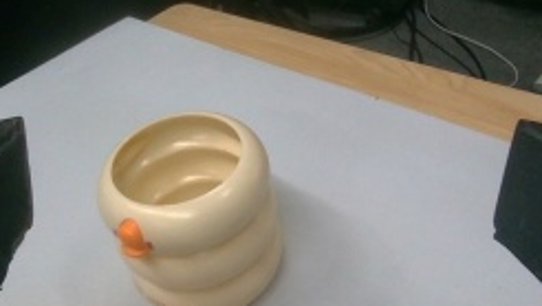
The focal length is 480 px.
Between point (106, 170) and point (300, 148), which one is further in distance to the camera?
point (300, 148)

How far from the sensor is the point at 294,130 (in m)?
0.434

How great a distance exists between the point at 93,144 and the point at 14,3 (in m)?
0.675

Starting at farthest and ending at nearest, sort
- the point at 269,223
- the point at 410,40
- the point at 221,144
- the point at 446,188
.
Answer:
the point at 410,40 > the point at 446,188 > the point at 221,144 > the point at 269,223

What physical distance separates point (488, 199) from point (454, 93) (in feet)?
0.504

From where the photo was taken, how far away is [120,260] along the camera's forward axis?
0.348m

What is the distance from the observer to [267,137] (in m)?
0.432

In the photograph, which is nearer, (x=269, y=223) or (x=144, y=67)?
(x=269, y=223)

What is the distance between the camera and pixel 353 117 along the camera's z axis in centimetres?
43.8

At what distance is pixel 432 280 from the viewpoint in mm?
314

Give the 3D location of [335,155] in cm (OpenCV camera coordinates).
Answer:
(5.2, 0.1, 40.4)

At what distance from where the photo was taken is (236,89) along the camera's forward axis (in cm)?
49.5

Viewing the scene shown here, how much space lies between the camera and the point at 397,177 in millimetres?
379

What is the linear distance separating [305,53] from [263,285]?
1.090ft

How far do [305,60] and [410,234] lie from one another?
0.901 ft

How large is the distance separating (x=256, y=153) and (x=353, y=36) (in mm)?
1566

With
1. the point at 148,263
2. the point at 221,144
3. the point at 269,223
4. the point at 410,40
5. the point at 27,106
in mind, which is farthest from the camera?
the point at 410,40

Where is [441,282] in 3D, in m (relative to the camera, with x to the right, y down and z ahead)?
(0.102, 0.078, 0.311)

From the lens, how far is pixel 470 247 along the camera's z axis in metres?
0.327

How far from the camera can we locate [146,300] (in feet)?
1.056

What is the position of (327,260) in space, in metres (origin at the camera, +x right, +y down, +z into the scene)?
(0.036, 0.071, 0.331)

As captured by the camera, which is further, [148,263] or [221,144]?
[221,144]
